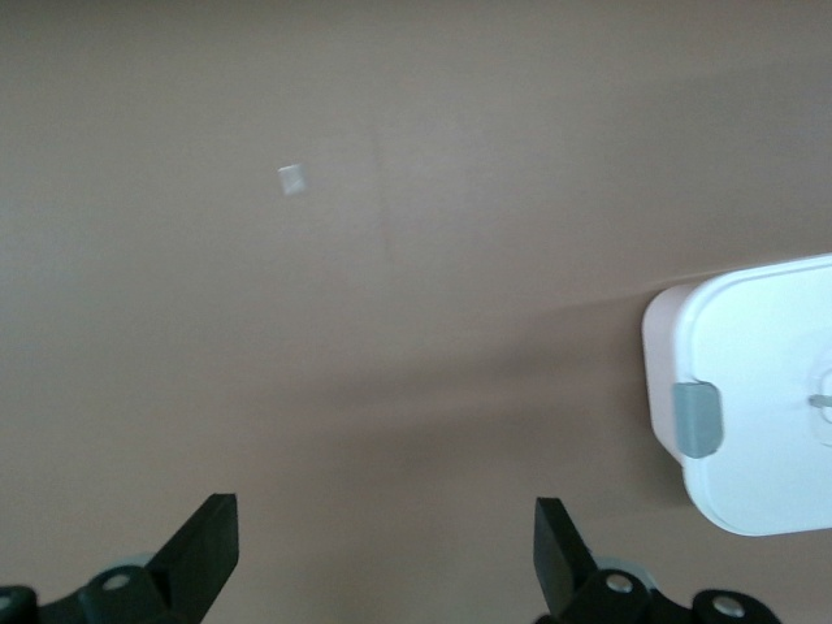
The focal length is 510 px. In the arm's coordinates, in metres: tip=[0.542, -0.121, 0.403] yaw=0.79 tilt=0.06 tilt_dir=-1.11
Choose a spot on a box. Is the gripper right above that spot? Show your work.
Box: pixel (754, 404)
Where the gripper would land: (418, 320)
Error right in the picture ≈ 0.287 m
Error up in the picture ≈ -0.055 m
Picture right, in the arm's axes = (cos(yaw), sin(yaw)) = (cos(0.79), sin(0.79)) = (0.704, 0.710)
Picture up, in the arm's axes = (-sin(yaw), cos(yaw)) = (-0.710, 0.704)
Move = error right × picture right + error up × picture up = 0.287 × (0.704, 0.710) + (-0.055) × (-0.710, 0.704) = (0.241, 0.165) m
Target = tip + move = (0.542, -0.121) + (0.241, 0.165) = (0.783, 0.044) m
Length of the move = √(0.241² + 0.165²) = 0.292 m
Lined up (within 0.02 m)? 0.292 ≥ 0.02, so no
